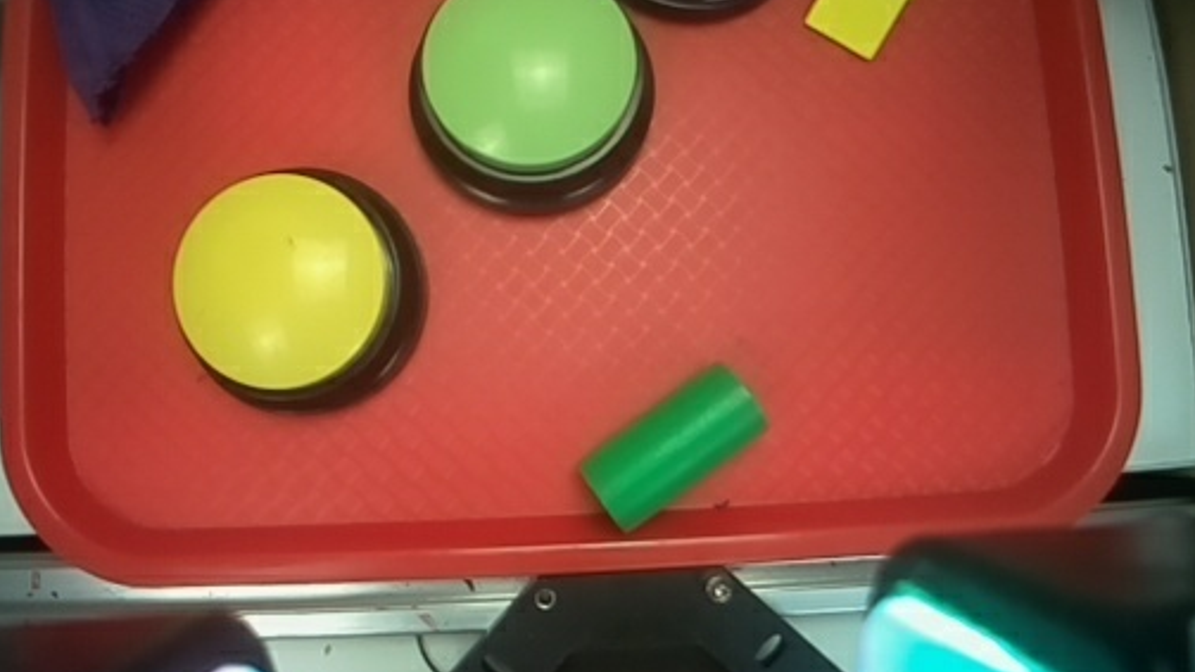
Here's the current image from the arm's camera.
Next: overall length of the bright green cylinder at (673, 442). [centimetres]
6.0 cm
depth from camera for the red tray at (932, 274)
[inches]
11.3 in
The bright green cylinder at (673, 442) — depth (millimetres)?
256 mm
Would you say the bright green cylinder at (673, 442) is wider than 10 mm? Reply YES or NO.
YES
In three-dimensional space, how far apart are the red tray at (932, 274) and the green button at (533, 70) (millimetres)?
161 mm
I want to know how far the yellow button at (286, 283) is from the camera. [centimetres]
24.5 cm
